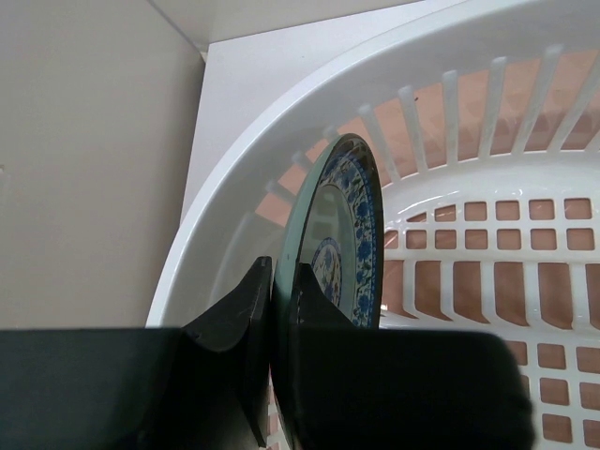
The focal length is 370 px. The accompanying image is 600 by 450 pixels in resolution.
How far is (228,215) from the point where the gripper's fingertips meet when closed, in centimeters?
6.2

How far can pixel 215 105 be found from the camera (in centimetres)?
41.4

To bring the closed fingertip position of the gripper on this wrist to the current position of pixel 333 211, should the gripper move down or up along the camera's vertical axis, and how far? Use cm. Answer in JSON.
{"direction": "up", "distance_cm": 2.5}

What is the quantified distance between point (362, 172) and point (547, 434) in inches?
8.29

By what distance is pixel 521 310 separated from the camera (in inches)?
9.92

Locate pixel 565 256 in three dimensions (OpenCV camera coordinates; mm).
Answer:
(185, 20, 254)

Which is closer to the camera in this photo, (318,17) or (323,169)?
(323,169)

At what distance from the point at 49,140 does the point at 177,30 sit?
8.26 inches

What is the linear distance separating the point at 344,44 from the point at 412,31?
22.8cm

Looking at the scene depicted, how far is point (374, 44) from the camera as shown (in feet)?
0.552

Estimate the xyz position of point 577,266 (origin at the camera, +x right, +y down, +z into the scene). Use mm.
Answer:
(189, 26, 248)

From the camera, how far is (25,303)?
0.280 meters

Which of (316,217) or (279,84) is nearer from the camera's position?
(316,217)

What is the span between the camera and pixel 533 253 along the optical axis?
10.31 inches

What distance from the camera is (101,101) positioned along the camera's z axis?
1.108ft

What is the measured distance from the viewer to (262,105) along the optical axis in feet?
1.280

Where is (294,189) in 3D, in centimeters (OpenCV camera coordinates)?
(-0.3, -2.3, 22.2)

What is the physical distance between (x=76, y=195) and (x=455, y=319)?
32.4cm

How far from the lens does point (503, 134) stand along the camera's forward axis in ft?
0.763

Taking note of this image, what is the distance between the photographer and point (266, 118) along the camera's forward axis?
18.1 cm

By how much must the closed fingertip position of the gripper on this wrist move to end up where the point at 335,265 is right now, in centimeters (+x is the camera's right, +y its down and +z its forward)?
(2.4, 0.2, 3.4)

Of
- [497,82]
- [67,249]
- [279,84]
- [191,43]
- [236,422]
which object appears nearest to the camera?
[236,422]

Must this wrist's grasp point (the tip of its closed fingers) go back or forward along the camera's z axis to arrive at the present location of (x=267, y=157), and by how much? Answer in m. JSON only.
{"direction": "forward", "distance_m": 0.044}

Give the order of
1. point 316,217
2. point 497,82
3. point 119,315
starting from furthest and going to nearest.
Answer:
point 119,315, point 497,82, point 316,217

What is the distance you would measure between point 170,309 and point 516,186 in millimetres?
255

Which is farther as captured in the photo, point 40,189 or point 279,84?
point 279,84

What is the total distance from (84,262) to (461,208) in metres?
0.324
